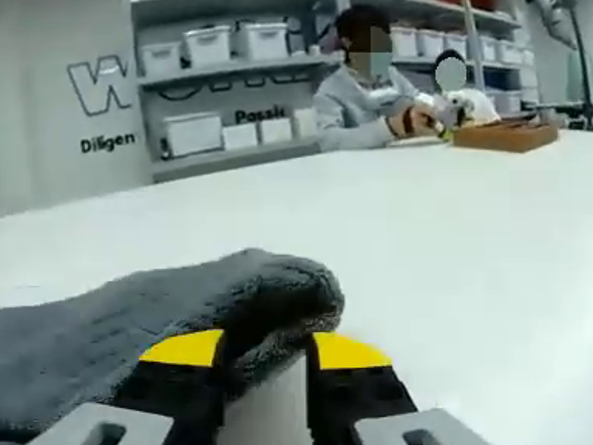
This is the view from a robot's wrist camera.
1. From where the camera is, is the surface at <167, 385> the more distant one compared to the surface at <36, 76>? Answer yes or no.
no
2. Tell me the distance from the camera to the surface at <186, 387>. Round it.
8 centimeters
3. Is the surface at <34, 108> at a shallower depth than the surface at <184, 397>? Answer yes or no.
no
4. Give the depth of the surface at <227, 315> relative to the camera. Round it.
13 centimeters
